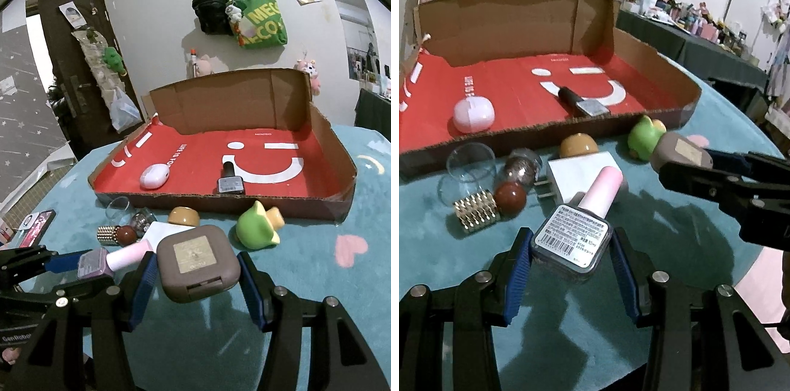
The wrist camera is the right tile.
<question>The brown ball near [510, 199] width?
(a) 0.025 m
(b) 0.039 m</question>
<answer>(a)</answer>
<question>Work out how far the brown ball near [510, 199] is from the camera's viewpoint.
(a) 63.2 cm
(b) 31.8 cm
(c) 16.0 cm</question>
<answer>(c)</answer>
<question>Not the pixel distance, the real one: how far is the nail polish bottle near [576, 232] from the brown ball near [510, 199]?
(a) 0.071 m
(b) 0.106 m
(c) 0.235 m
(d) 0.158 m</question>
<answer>(a)</answer>
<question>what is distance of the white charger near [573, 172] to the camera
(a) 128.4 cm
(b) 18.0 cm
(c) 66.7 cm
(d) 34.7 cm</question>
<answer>(b)</answer>
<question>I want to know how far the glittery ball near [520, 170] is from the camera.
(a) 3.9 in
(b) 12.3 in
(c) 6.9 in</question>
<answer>(c)</answer>
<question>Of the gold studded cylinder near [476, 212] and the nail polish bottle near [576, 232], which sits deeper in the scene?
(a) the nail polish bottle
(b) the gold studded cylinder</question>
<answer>(b)</answer>
